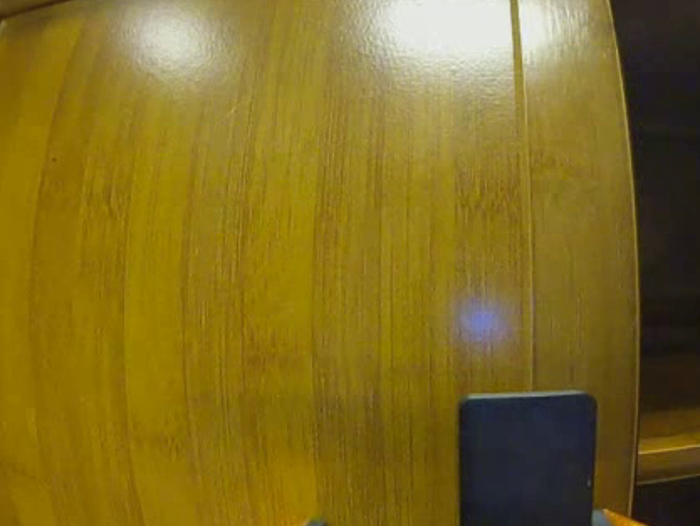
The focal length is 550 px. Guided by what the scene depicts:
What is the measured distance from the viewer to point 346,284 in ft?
0.488

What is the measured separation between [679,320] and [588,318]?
0.404m

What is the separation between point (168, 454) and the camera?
0.150 metres

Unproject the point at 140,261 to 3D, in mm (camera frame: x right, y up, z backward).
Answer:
(-65, 1, -156)

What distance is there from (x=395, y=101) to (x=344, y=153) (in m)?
0.023

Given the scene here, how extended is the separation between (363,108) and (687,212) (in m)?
0.442

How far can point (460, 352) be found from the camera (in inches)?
5.64

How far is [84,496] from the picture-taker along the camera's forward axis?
0.151m

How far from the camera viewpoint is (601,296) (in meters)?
0.139

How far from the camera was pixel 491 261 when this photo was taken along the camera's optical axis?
0.145 metres

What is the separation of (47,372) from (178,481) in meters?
0.059

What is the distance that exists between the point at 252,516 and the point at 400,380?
6.7 centimetres

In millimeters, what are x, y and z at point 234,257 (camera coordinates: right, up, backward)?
(-34, 2, -153)

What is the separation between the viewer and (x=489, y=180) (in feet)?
0.484

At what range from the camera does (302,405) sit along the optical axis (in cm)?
14.7

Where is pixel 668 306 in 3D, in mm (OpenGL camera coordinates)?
(307, -47, -454)

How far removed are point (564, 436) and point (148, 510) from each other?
130 mm

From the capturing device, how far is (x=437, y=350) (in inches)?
5.68
